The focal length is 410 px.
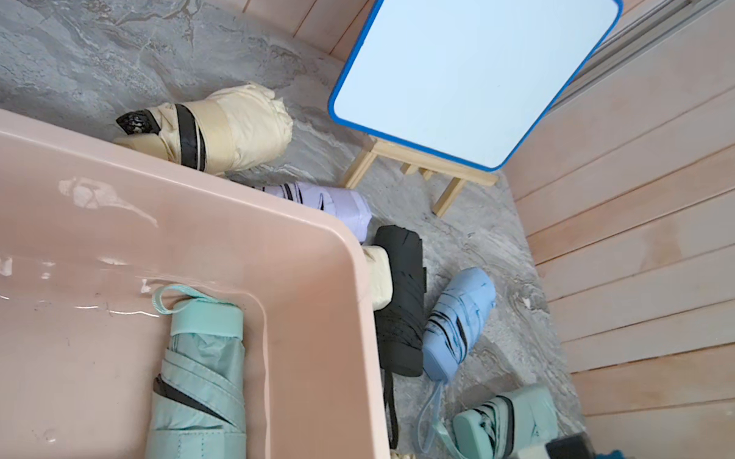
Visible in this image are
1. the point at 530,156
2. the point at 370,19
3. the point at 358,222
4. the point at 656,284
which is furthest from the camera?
the point at 530,156

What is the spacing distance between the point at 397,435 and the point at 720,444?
19.37 inches

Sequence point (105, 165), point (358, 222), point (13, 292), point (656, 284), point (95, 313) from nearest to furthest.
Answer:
point (105, 165), point (13, 292), point (95, 313), point (358, 222), point (656, 284)

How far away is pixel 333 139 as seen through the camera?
19.94 inches

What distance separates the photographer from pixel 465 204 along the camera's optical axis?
0.660m

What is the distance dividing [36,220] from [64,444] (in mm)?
129

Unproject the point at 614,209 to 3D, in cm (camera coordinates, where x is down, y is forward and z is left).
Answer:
(-2.7, 71.4, -39.0)

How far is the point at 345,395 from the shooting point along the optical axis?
226 mm

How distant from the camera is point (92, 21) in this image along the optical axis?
1.144 ft

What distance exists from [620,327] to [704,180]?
0.743 ft

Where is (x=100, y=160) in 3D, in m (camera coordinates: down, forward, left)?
(-0.030, 0.178, 0.124)

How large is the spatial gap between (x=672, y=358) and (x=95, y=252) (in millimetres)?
744

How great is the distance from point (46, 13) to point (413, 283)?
0.409 metres

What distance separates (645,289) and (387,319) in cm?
47.0

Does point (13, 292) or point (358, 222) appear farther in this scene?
point (358, 222)

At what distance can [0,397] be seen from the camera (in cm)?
21.3

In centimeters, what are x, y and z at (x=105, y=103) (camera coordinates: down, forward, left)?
(-9.9, 32.6, 22.2)

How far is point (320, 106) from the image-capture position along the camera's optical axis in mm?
514

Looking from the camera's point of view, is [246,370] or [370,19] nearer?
[246,370]

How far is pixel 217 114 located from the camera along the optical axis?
332mm

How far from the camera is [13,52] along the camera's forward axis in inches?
11.51

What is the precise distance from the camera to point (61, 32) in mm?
325
